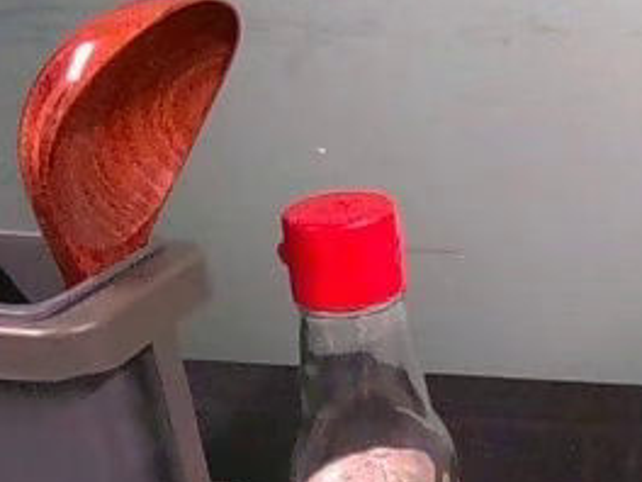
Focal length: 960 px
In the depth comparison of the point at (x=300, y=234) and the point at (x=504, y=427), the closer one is the point at (x=300, y=234).
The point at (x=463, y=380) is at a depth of 49.3 cm.
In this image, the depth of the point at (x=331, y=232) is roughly 25.8 cm.
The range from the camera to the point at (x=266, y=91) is 82.8 cm.
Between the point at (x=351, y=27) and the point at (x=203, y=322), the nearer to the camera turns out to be the point at (x=351, y=27).
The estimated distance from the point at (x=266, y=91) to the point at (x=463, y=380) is 40.4 cm.
